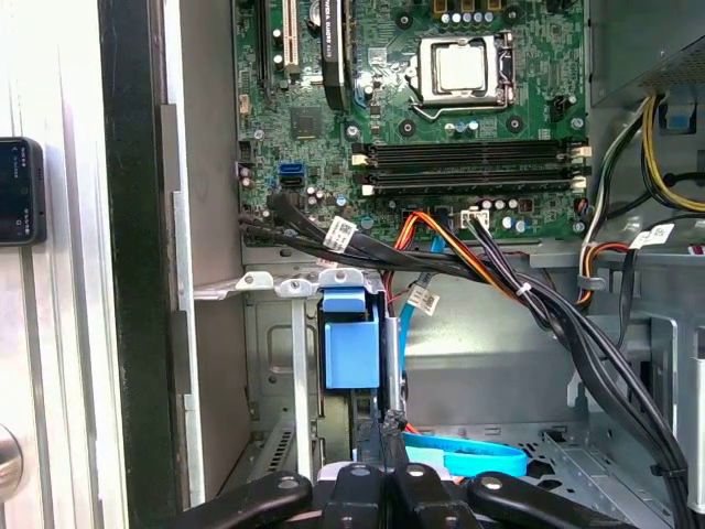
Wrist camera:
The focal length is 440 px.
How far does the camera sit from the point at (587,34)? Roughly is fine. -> Roughly 30 centimeters.
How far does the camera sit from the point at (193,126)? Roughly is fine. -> Roughly 22 centimeters.
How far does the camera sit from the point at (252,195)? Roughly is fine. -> Roughly 31 centimeters.
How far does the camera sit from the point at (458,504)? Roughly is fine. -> Roughly 9 centimeters.
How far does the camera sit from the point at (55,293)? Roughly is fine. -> Roughly 33 centimeters.
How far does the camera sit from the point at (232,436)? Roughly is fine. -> Roughly 27 centimeters.
